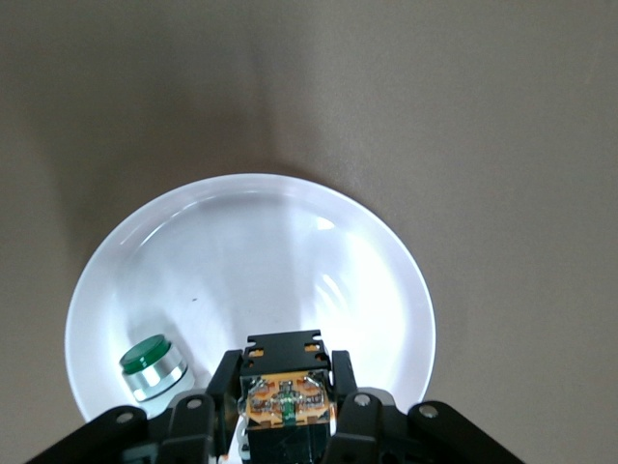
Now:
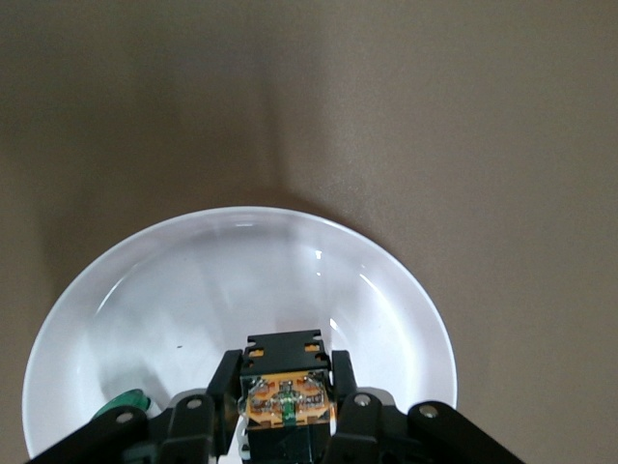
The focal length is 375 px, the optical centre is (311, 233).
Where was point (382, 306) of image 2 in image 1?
[370, 264]
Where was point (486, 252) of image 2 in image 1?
[463, 217]
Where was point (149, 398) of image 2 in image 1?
[170, 342]
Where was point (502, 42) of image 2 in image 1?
[474, 28]
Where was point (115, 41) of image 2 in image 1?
[136, 33]
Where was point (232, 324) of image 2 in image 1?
[239, 280]
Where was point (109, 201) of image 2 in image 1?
[132, 173]
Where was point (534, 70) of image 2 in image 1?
[503, 53]
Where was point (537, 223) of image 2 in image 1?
[508, 191]
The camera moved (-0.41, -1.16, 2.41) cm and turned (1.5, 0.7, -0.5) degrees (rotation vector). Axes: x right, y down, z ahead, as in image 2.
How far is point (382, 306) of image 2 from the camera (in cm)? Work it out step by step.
Match in image 1: (370, 264)
Lens distortion: small
With the camera's turn undone = (370, 264) rotated by (-1.5, -0.7, 0.5) degrees = (365, 274)
Disparity in y = 274 - 306 = -32 px
Pixels from centre = 274 - 233 = 41 px
Depth = (focal length * move down - pixels from centre * move ahead) / disparity = (375 * (-1.16) - 41 * 2.41) / (-32) = (-435 - 98.81) / (-32) = -533.81 / (-32) = 16.7 cm
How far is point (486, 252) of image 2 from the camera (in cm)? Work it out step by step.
Match in image 1: (463, 217)
Lens distortion: small
With the camera's turn undone = (463, 217) rotated by (-1.5, -0.7, 0.5) degrees = (458, 228)
Disparity in x = 458 - 486 = -28 px
Pixels from centre = 458 - 311 = 147 px
Depth = (focal length * move right - pixels from centre * move ahead) / disparity = (375 * (-0.41) - 147 * 2.41) / (-28) = (-153.75 - 354.27) / (-28) = -508.02 / (-28) = 18.1 cm
